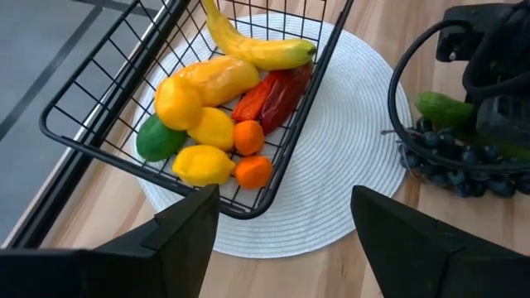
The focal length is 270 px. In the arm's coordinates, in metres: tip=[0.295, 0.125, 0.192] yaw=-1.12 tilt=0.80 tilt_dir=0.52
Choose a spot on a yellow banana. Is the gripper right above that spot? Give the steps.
Yellow banana: pixel (257, 45)
Spot straight below the gripper: (291, 249)
Offset right in the image ≈ -0.033 m
Offset up in the image ≈ 0.238 m
Image right, in the arm's axes = (cos(yaw), sin(yaw)) = (cos(-1.12), sin(-1.12)) = (0.436, -0.900)
Image up, in the arm's axes = (-sin(yaw), cos(yaw)) = (0.900, 0.436)
Move = offset right × image right + offset up × image up = -0.033 × (0.436, -0.900) + 0.238 × (0.900, 0.436) = (0.200, 0.133) m
New position = tip + move = (0.295, 0.125) + (0.200, 0.133) = (0.495, 0.258) m
Distance to move = √(0.200² + 0.133²) = 0.240 m
Lined up (within 0.02 m)? 0.240 ≥ 0.02, so no
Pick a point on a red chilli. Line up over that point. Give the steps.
Red chilli: pixel (277, 91)
Spot straight below the gripper: (291, 249)
Offset right in the image ≈ -0.010 m
Offset up in the image ≈ 0.186 m
Image right, in the arm's axes = (cos(yaw), sin(yaw)) = (cos(-1.12), sin(-1.12)) = (0.436, -0.900)
Image up, in the arm's axes = (-sin(yaw), cos(yaw)) = (0.900, 0.436)
Move = offset right × image right + offset up × image up = -0.010 × (0.436, -0.900) + 0.186 × (0.900, 0.436) = (0.163, 0.090) m
New position = tip + move = (0.295, 0.125) + (0.163, 0.090) = (0.458, 0.215) m
Distance to move = √(0.163² + 0.090²) = 0.186 m
Lined up already (within 0.02 m)? 0.186 ≥ 0.02, so no
